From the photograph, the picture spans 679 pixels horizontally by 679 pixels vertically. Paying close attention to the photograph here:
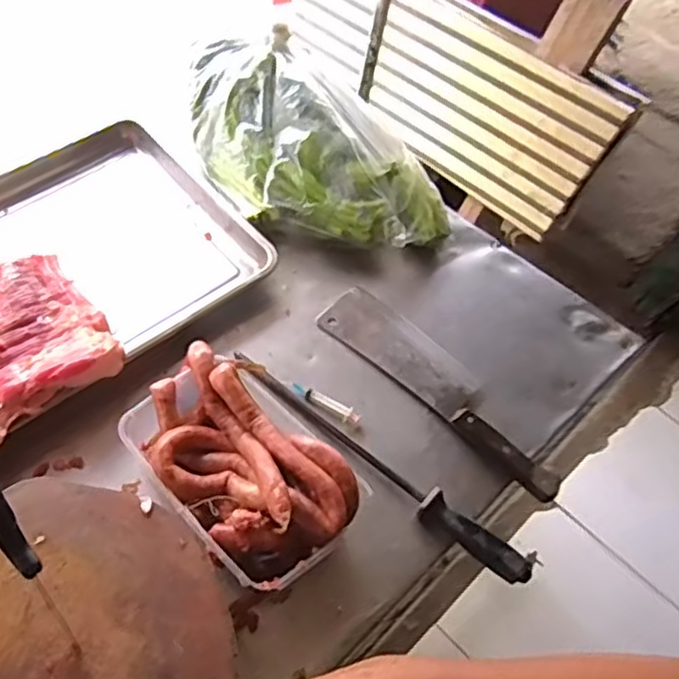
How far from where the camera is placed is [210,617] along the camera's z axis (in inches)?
24.11

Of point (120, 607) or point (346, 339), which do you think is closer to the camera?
point (120, 607)

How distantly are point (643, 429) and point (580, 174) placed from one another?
0.619m

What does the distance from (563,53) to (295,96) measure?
0.651m

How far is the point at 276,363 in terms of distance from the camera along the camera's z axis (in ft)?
2.866

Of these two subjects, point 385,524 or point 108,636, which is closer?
point 108,636

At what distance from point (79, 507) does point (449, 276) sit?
1.875ft

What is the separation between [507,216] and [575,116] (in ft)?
0.820

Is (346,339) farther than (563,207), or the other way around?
(563,207)

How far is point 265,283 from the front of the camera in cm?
93.0

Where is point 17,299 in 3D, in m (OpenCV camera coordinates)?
(-0.407, -0.051, 0.798)

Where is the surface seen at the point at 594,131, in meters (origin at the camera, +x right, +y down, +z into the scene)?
(0.472, -0.396, 1.399)

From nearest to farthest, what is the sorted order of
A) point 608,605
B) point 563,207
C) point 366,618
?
point 366,618
point 608,605
point 563,207

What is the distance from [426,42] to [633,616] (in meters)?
1.154

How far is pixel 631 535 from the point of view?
65.26 inches

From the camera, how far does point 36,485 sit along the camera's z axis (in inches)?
25.52

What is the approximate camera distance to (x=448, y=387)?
0.868 m

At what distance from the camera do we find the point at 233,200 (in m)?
0.943

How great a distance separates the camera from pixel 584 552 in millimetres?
1329

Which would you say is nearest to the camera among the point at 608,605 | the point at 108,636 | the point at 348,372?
the point at 108,636

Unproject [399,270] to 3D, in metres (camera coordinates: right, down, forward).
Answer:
(0.074, -0.094, 0.954)

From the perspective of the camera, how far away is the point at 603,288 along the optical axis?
1.708 m

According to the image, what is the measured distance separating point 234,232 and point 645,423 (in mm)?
1167
